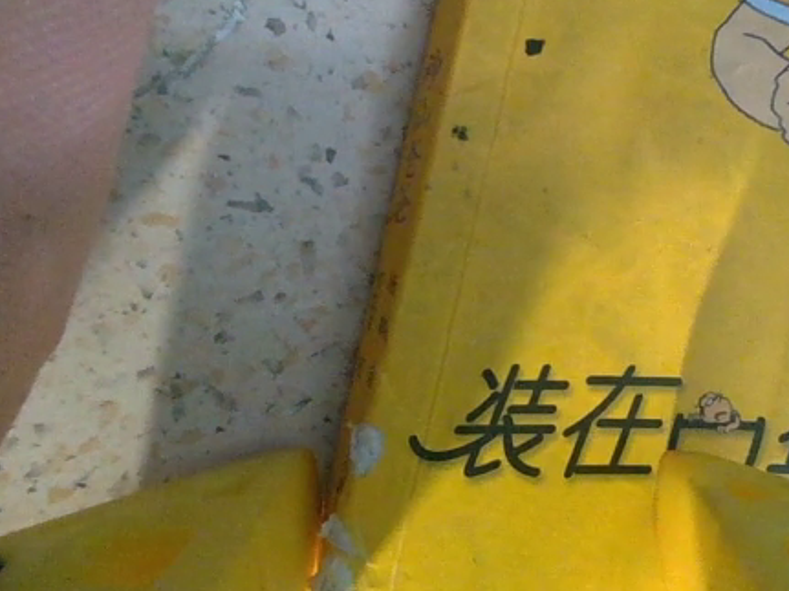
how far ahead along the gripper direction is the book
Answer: 2.1 centimetres
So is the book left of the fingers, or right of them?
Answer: right
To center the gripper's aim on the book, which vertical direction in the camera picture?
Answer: up
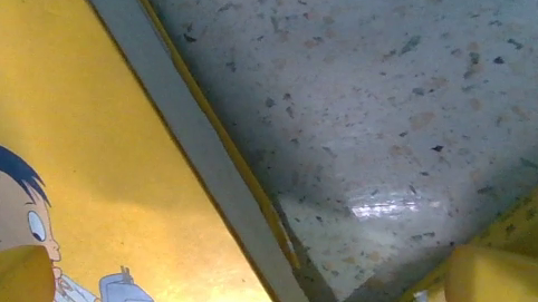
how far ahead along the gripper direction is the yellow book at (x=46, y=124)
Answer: 2.6 centimetres
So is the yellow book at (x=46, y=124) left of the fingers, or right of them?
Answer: left
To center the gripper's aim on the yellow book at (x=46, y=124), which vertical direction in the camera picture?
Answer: up
